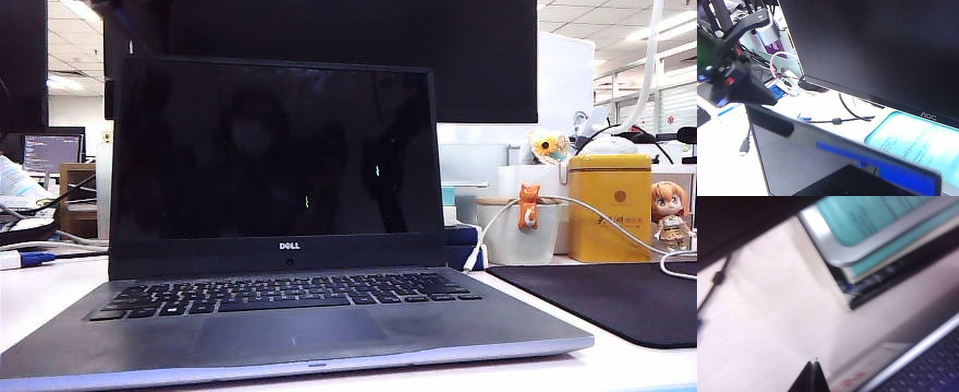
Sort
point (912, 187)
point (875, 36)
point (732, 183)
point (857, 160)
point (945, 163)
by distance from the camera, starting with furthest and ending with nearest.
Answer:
point (732, 183) → point (945, 163) → point (875, 36) → point (857, 160) → point (912, 187)

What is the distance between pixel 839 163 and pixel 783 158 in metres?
0.112

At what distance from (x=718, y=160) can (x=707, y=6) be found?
0.484 meters

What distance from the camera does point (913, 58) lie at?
359mm

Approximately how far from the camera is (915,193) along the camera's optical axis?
0.298m

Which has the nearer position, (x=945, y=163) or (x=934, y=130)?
(x=945, y=163)

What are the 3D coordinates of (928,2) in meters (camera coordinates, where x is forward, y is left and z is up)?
(0.306, -0.104, 0.099)

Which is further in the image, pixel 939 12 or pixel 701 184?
pixel 701 184

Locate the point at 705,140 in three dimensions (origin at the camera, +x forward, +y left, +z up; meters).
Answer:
(0.824, 0.314, -0.111)

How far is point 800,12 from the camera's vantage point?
0.472 meters

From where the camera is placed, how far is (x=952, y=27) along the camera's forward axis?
30.1cm

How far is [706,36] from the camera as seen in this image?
38.8 cm

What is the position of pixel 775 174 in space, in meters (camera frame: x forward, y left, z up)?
(0.483, 0.081, -0.119)

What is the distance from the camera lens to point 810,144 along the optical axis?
1.253 feet

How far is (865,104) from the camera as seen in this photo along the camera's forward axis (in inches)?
30.32

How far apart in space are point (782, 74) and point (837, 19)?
0.598 metres

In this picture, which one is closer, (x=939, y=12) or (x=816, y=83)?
(x=939, y=12)

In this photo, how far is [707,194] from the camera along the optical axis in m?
0.656

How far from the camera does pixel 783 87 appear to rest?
36.61 inches

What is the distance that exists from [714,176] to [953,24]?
0.602 meters

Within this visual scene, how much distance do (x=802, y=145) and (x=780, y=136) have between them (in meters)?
0.040

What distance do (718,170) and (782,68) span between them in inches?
15.94

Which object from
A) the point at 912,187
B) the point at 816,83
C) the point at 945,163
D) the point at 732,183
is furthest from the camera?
the point at 732,183
